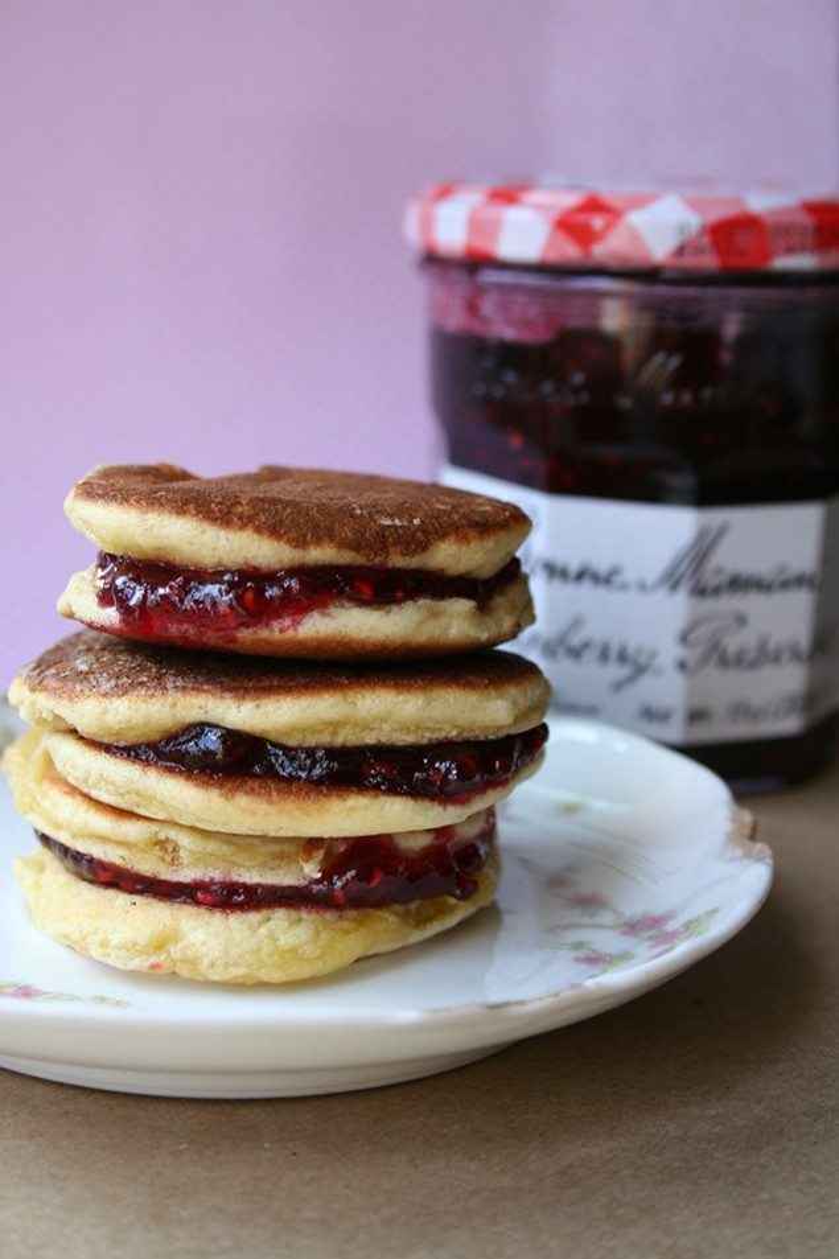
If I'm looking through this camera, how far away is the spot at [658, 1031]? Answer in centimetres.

34.8 cm

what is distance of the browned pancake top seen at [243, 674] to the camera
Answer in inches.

13.1 in

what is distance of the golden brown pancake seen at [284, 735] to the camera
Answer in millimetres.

328 mm

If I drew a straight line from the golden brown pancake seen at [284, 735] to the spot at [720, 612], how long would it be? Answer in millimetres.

140 mm

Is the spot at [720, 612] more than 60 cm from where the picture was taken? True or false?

false

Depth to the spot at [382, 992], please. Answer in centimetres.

33.9 cm

